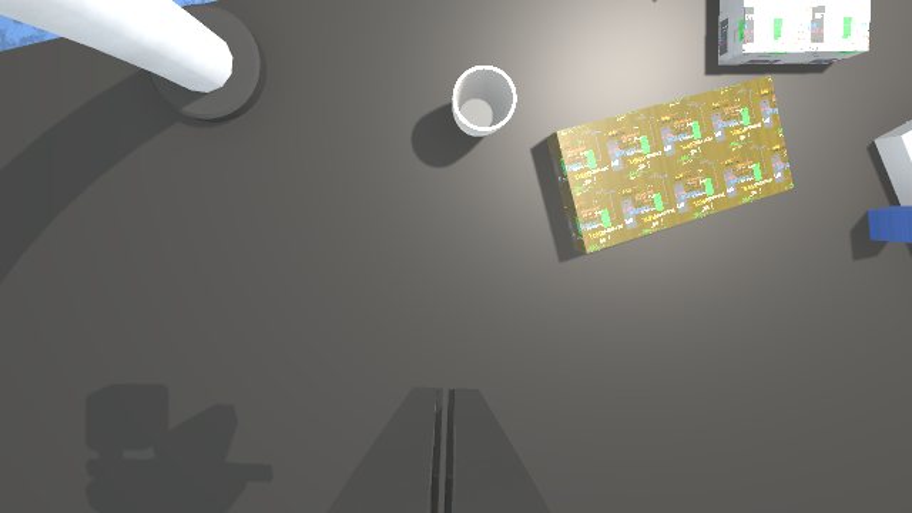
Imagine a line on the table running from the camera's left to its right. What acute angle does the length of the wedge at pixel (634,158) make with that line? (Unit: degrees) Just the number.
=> 16
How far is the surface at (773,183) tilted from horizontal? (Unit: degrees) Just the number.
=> 10
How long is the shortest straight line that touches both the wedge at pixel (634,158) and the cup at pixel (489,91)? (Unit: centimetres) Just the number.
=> 4.3
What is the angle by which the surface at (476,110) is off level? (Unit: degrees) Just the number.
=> 0
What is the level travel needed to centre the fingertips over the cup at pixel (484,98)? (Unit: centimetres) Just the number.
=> 12.9
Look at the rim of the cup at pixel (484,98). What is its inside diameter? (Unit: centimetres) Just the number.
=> 4.2
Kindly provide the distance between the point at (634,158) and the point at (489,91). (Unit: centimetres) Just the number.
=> 13.4
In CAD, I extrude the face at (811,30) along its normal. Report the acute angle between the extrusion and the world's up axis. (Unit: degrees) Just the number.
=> 0
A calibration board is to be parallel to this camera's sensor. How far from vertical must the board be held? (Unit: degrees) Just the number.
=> 84
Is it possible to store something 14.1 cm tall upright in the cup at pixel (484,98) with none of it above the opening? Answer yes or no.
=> No.
